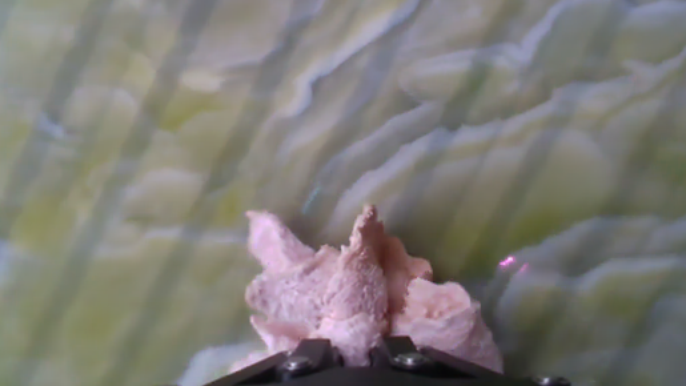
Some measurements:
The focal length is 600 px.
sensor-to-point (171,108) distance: 27 cm
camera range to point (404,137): 26 cm
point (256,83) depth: 26 cm
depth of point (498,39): 25 cm
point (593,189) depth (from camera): 26 cm
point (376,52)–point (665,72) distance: 12 cm
